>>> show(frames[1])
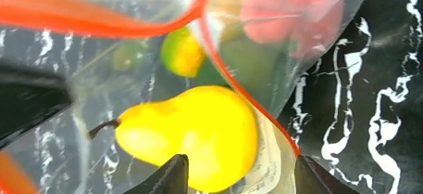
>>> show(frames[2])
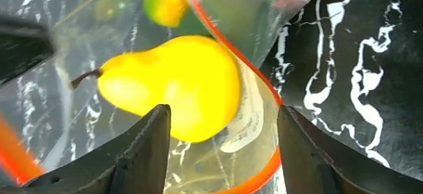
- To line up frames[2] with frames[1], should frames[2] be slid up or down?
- down
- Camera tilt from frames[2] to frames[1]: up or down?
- up
